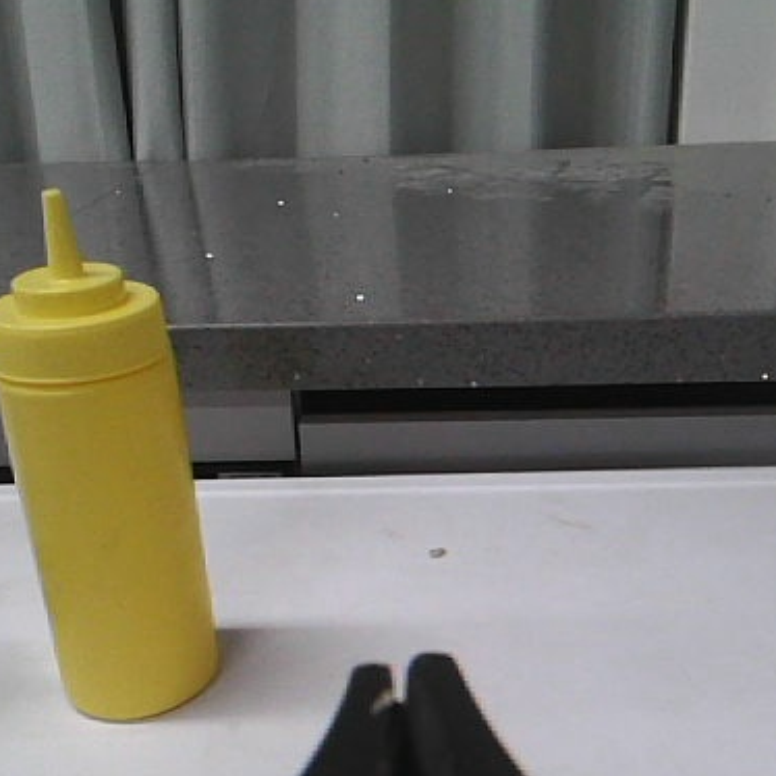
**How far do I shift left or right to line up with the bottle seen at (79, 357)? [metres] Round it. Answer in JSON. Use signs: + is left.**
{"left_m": 0.11}

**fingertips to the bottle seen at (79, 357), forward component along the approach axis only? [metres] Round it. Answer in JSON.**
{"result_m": 0.23}

